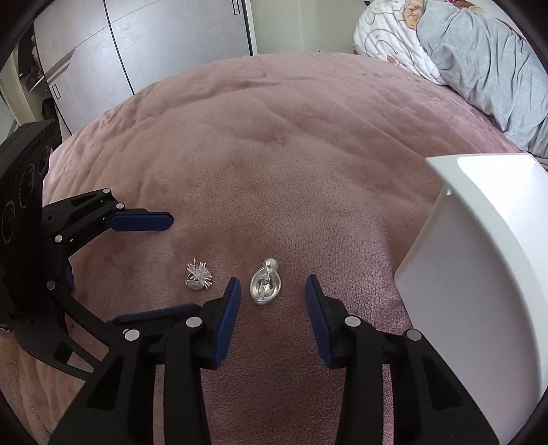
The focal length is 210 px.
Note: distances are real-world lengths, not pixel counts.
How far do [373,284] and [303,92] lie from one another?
30.2 centimetres

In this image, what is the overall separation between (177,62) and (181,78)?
1176mm

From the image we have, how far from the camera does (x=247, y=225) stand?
0.16 metres

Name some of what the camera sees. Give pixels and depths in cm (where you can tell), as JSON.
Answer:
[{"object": "spiky brooch", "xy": [199, 274], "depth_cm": 13.2}, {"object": "wardrobe", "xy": [154, 41]}]

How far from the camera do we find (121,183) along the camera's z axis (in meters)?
0.20

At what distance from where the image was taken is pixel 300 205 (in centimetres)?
16.6

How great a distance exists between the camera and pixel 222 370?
10.1 cm

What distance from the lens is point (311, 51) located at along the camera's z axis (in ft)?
5.55

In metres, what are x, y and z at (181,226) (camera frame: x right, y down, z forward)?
(-0.075, -0.001, 0.159)

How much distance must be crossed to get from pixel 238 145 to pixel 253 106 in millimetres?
98

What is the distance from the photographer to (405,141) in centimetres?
22.0

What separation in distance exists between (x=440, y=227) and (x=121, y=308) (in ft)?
0.68

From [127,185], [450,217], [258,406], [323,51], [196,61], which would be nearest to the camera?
[450,217]

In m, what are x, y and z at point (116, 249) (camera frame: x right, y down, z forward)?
(-0.144, 0.020, 0.154)

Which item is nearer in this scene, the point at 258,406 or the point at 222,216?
the point at 258,406

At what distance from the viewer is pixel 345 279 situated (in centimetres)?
13.0

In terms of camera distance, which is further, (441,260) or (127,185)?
(127,185)

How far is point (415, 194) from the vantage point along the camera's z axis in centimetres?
17.2
